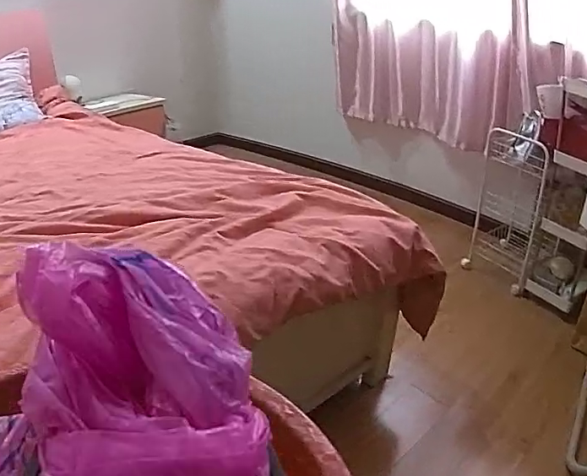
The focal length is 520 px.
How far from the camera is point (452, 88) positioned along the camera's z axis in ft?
7.030

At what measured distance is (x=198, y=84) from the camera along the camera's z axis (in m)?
3.134

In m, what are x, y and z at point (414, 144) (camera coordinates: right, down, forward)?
(0.595, -0.457, 2.450)

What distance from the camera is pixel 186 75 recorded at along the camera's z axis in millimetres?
3043

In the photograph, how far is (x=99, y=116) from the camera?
205.0 centimetres

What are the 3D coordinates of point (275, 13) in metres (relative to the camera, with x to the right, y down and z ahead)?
(-0.033, -1.253, 2.727)

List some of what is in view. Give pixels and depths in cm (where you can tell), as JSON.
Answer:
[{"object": "magenta plastic bag", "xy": [140, 385], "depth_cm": 9.6}, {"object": "white wire rack", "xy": [521, 203]}]

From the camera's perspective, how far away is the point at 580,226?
1.627m

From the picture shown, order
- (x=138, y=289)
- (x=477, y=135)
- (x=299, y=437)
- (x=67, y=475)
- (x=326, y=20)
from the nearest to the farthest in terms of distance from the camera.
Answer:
(x=67, y=475) → (x=138, y=289) → (x=299, y=437) → (x=477, y=135) → (x=326, y=20)

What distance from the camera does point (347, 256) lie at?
1.006 m

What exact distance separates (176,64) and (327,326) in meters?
2.378

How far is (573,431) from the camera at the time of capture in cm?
119.5

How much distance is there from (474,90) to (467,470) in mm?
1536

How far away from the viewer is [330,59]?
8.546 feet

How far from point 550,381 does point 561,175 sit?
2.326 feet

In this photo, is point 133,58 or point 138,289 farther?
point 133,58

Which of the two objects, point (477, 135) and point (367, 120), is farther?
point (367, 120)

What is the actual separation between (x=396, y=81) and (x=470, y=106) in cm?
40.6
